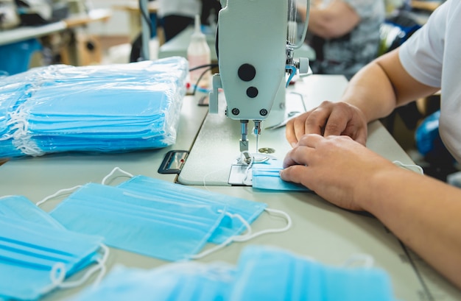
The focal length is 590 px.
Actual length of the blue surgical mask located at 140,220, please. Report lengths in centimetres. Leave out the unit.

17.1

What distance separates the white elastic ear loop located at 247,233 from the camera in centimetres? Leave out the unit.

61.5

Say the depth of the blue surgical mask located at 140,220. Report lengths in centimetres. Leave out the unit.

62.8

